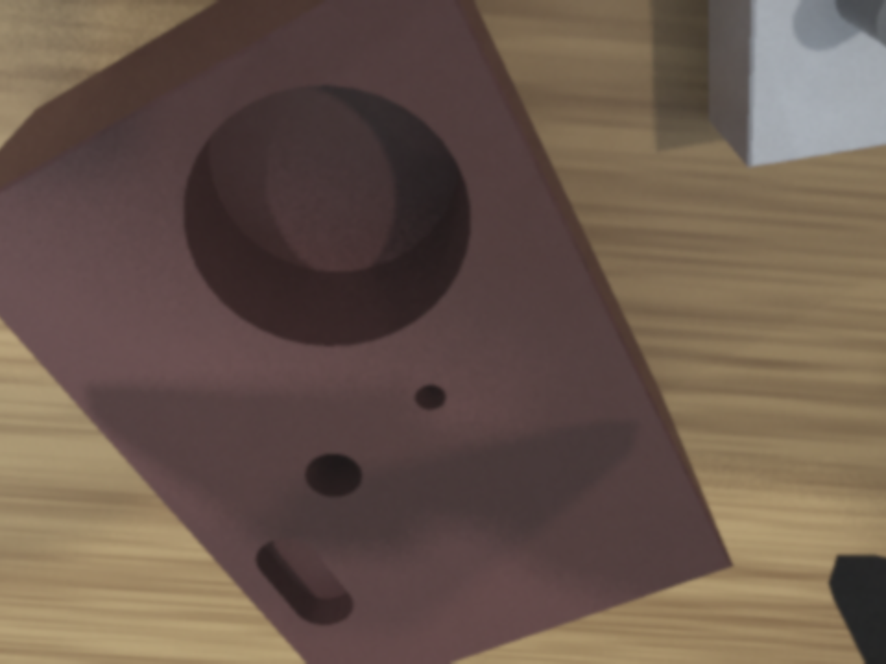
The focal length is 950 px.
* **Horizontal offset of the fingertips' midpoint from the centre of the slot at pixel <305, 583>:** 0.05 m
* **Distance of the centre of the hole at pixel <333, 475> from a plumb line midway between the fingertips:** 0.02 m
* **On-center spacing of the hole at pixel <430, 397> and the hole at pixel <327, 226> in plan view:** 0.03 m
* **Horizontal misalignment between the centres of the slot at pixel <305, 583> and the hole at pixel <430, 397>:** 0.04 m
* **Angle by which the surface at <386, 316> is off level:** 90 degrees
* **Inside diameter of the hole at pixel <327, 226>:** 0.04 m
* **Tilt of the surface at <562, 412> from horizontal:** 0 degrees
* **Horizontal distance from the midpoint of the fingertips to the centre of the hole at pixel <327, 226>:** 0.02 m
